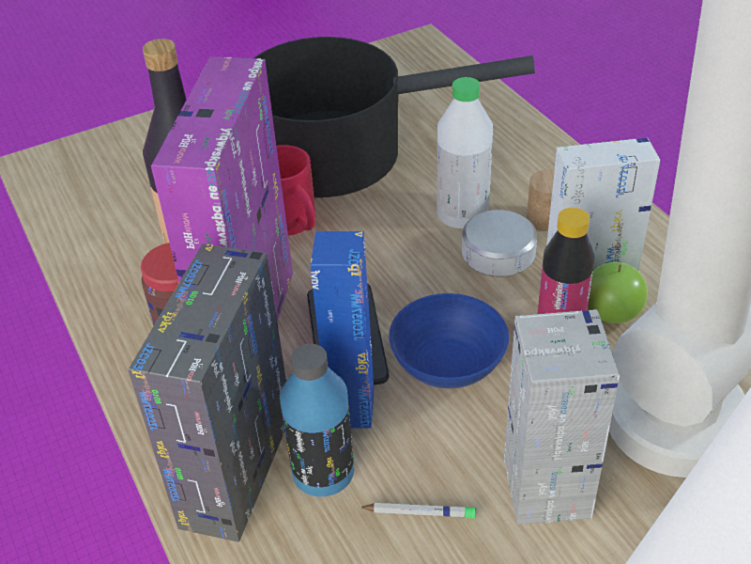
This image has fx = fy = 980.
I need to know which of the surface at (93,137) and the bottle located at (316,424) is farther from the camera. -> surface at (93,137)
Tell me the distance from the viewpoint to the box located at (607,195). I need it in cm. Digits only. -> 100.0
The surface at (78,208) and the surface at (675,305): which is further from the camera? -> surface at (78,208)
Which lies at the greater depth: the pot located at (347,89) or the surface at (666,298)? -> pot located at (347,89)
